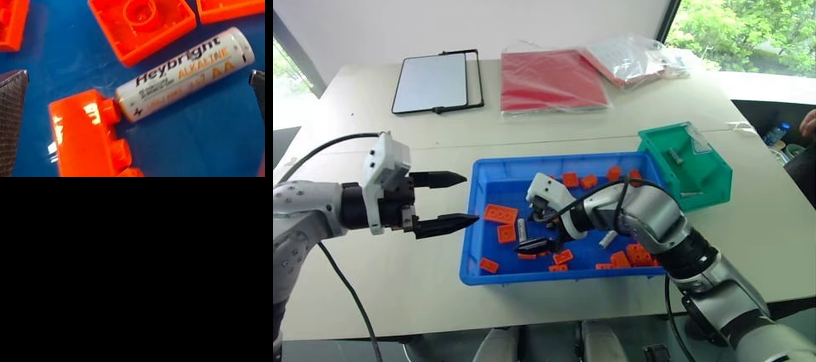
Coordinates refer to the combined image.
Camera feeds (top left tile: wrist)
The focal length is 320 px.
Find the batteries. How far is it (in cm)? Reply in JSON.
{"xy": [186, 74], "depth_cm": 12.4}
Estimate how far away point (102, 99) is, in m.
0.131
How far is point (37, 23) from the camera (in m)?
0.179
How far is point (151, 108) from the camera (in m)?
0.129
